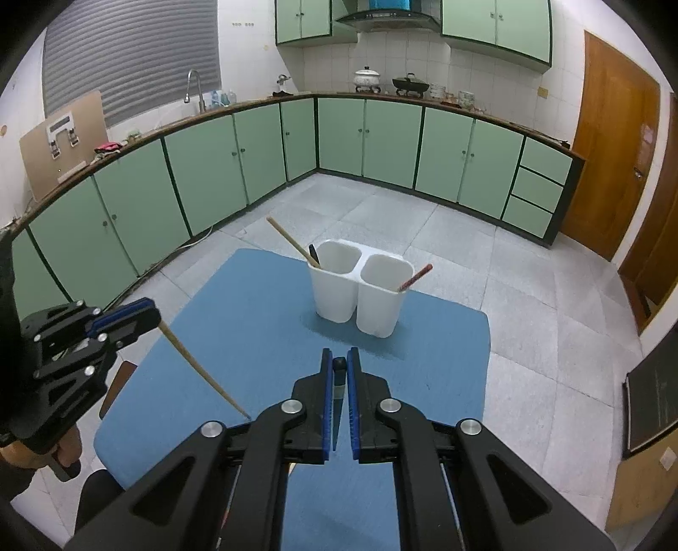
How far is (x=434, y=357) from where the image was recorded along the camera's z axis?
402mm

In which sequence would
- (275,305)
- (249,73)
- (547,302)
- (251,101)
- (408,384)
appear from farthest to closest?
(249,73)
(251,101)
(547,302)
(275,305)
(408,384)

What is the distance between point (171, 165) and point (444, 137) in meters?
1.764

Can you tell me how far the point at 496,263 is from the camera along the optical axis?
54.10 inches

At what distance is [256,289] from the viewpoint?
509 mm

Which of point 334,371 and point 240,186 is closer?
point 334,371

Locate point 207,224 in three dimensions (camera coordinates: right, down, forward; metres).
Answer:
(-0.864, -0.420, 1.521)

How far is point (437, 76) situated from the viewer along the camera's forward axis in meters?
1.543

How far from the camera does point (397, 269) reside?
38.9cm

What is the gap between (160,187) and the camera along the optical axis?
3.649ft

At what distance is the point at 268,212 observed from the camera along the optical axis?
1.760 m

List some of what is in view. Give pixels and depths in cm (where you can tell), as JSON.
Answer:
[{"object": "blue mat", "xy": [237, 305], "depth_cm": 47.8}, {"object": "wooden stick", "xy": [293, 243]}, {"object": "red stick", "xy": [415, 278]}, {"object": "dark chopstick", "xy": [337, 407]}, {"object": "dark utensil", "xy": [314, 254], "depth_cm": 37.5}, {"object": "white two-cup holder", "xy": [362, 293], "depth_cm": 36.5}]

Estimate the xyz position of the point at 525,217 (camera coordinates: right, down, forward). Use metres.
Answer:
(1.363, -0.522, 1.503)

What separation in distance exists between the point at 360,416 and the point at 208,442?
1.91 inches

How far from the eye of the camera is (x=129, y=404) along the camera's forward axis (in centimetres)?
31.2

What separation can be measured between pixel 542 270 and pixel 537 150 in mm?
811

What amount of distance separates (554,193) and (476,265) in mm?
885

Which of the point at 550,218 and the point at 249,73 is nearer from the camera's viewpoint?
the point at 550,218
